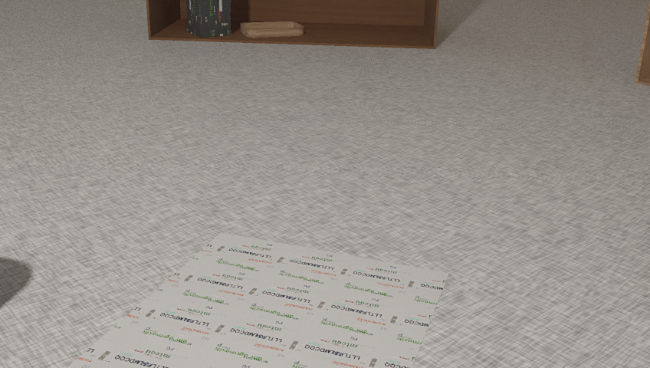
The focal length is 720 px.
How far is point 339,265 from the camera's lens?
1.988 ft

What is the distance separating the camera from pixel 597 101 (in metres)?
1.138

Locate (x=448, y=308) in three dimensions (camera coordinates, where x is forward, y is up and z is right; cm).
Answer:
(54.6, -9.5, 9.4)

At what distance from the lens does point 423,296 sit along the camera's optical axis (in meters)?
0.562

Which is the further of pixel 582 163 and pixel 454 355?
pixel 582 163

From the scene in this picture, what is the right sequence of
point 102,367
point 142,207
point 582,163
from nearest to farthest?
point 102,367, point 142,207, point 582,163

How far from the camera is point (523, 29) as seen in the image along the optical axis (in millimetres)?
1781

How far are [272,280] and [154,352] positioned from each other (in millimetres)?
125

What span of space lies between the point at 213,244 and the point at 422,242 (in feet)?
0.616

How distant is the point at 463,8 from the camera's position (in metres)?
2.106

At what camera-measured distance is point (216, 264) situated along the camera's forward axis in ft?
1.975

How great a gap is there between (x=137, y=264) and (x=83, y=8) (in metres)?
1.519

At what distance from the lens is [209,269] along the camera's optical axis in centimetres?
59.4

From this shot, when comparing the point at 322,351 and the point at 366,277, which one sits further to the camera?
the point at 366,277

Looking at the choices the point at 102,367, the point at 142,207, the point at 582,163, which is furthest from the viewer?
the point at 582,163

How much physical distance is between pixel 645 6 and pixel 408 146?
1.695m

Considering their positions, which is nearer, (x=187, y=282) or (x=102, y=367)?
(x=102, y=367)

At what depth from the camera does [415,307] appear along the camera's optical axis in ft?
1.794

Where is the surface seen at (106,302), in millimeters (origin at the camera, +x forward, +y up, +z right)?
(543, -89, -165)

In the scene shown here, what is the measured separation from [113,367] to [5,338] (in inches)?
3.48

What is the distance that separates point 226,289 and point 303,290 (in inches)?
2.39

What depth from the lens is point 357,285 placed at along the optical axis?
22.65 inches

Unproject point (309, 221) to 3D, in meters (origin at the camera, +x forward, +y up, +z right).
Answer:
(0.689, -0.036, -0.015)
